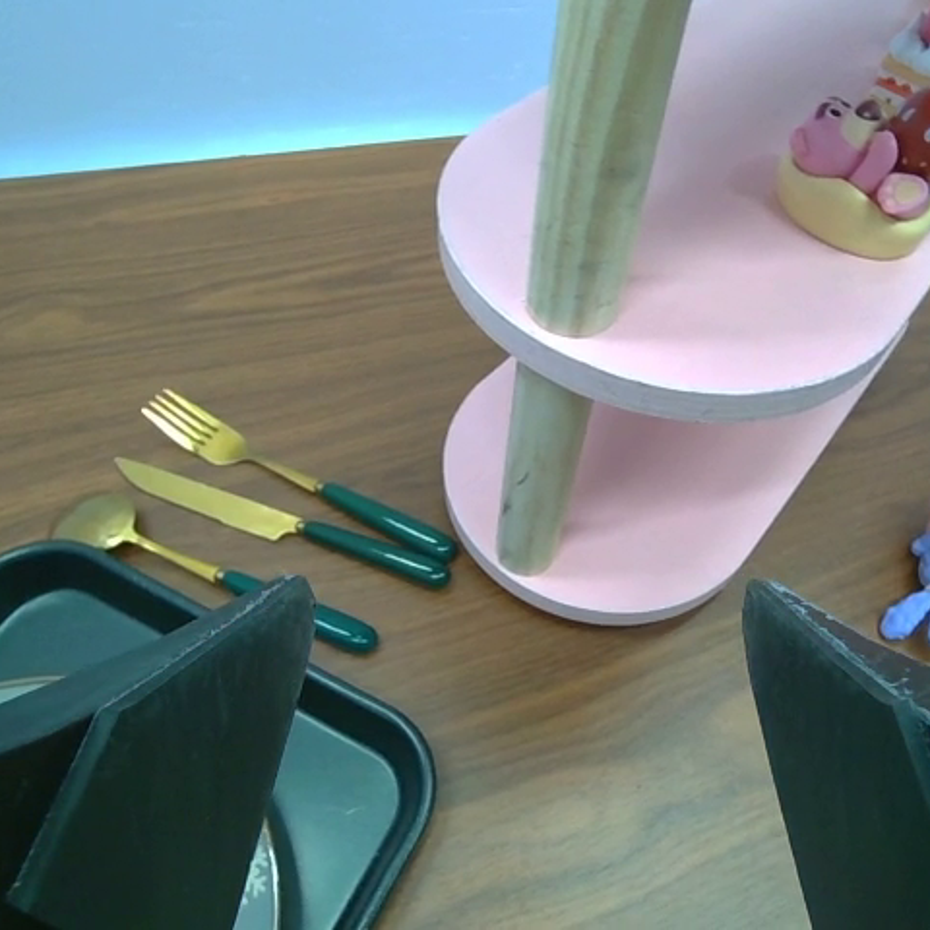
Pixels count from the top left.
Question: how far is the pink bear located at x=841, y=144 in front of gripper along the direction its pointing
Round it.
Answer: 18 centimeters

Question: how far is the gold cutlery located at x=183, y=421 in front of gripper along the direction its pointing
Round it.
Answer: 22 centimeters

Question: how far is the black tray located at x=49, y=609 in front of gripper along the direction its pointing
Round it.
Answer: 11 centimeters

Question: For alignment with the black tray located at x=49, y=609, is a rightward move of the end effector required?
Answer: No

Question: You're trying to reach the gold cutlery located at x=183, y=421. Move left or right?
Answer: Left

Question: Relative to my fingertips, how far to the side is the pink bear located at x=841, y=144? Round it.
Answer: 10 centimeters right

